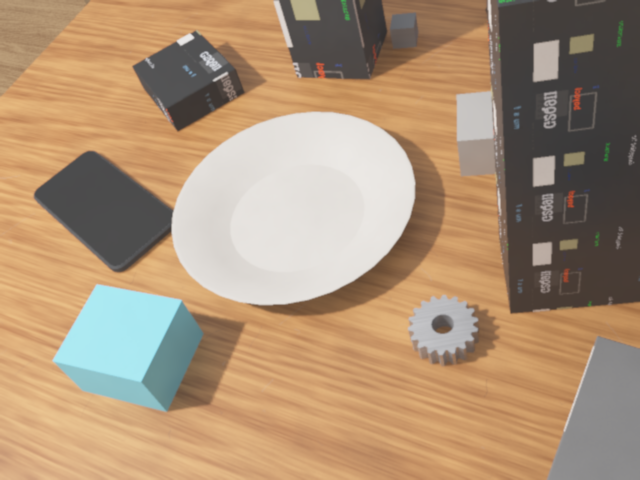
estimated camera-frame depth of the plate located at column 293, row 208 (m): 0.593
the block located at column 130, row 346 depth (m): 0.495
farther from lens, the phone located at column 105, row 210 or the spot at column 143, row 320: phone located at column 105, row 210
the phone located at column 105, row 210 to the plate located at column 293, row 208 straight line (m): 0.164
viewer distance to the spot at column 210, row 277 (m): 0.547
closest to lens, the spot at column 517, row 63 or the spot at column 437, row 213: spot at column 517, row 63
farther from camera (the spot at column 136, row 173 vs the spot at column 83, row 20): spot at column 83, row 20
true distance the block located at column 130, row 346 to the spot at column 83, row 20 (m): 0.488
